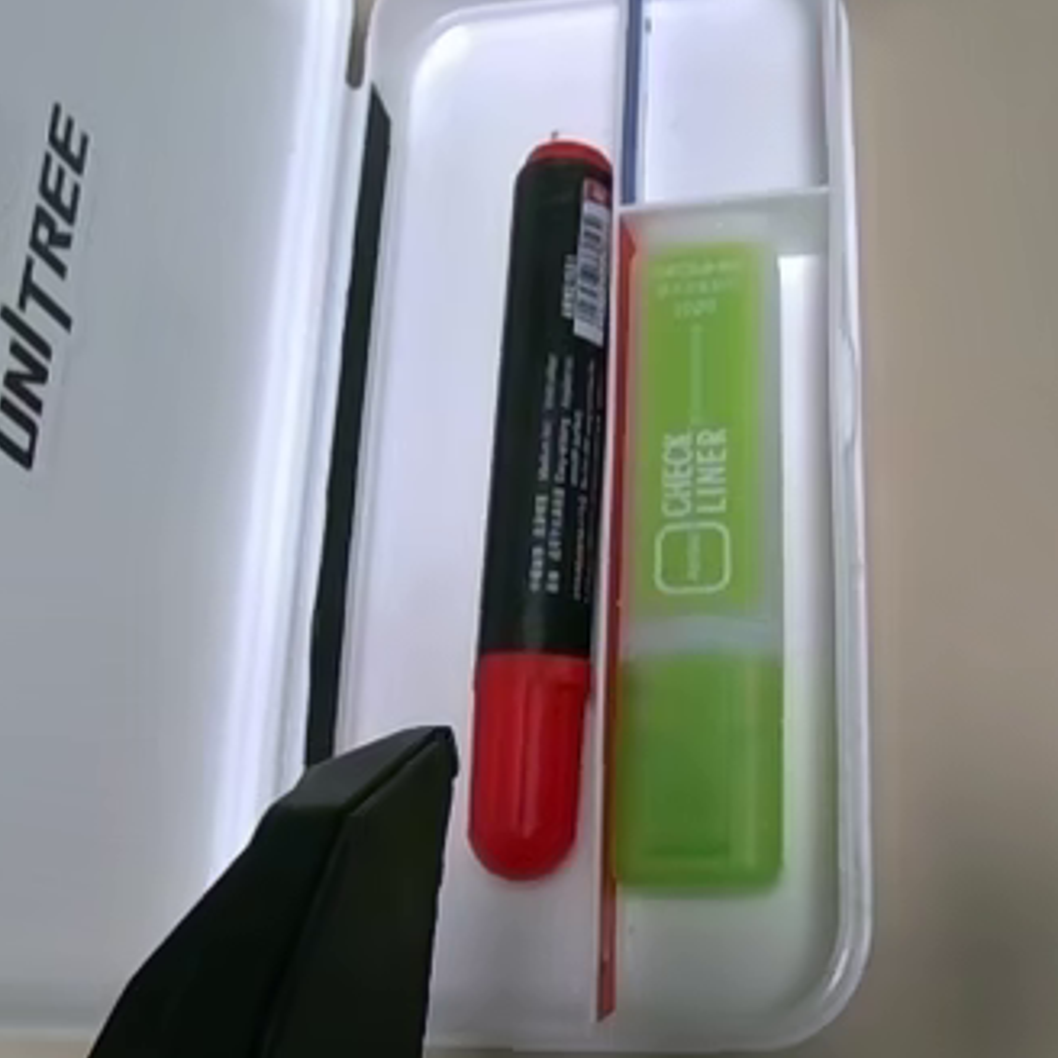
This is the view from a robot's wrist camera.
- how wide would u say the green highlighter @ (701, 630) is
- 2.3 cm
- Work out how far the green highlighter @ (701, 630) is from the camera's viewpoint.
- 18.9 cm
- What does the red marker @ (537, 630) measure across?
- 1.7 cm
